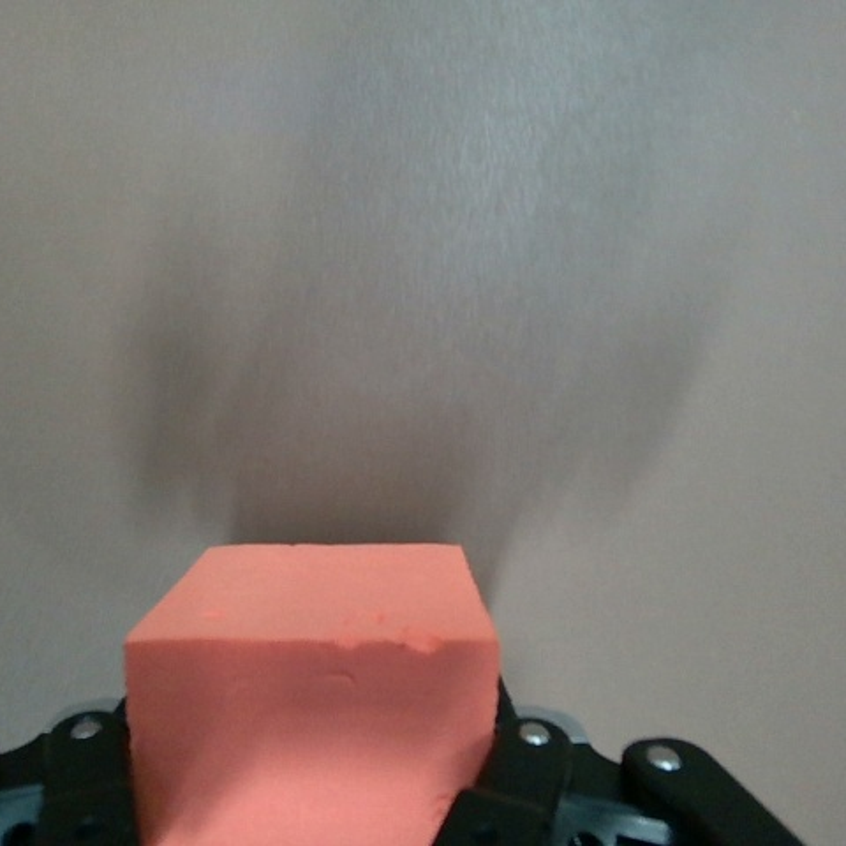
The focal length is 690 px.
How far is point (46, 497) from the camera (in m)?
0.183
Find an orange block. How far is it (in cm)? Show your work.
Position in the image: (314, 682)
Opposite edges: (127, 695), (496, 695)
Size in pixels = 496 − 127 = 369 px
Actual size ≈ 6.1 cm
Depth = focal length × actual size / size in pixels = 690 × 6.1 / 369 = 11.4 cm
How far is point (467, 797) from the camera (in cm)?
9.1
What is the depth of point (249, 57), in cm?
16.7
